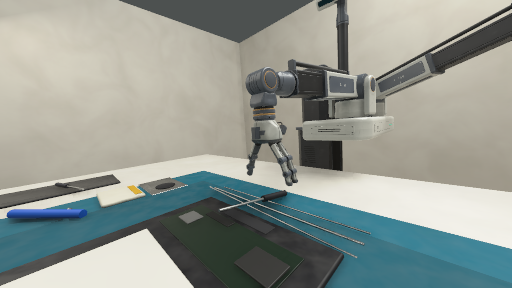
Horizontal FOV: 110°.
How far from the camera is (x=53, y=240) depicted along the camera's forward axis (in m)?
0.392

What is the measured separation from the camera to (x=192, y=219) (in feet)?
1.362

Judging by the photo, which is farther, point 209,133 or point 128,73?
point 209,133

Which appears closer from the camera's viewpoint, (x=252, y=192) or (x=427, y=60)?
(x=252, y=192)

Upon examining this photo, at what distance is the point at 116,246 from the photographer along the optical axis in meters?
0.335

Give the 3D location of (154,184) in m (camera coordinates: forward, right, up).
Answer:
(0.760, -0.425, -0.169)

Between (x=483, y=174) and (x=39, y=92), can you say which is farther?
(x=39, y=92)

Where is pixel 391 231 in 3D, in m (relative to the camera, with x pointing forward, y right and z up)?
(0.352, 0.263, -0.170)

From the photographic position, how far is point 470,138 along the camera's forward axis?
4.559 feet

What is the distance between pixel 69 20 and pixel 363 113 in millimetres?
2533

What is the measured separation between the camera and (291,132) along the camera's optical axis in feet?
8.278

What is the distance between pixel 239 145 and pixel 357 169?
5.941 feet

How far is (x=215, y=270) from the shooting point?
0.875 feet

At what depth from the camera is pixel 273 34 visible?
2.547 metres

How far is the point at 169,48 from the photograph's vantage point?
2.272 m

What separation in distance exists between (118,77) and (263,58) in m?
1.851

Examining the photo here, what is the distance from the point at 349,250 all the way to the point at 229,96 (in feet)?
9.388

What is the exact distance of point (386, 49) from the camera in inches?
66.35

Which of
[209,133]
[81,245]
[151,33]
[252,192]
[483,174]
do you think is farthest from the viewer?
[209,133]

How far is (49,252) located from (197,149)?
2.264 meters

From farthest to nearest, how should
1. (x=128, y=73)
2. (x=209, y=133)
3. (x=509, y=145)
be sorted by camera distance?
(x=209, y=133) → (x=128, y=73) → (x=509, y=145)

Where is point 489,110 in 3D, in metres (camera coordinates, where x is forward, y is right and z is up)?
(1.312, 1.685, 0.242)

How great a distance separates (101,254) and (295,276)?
1.078 ft
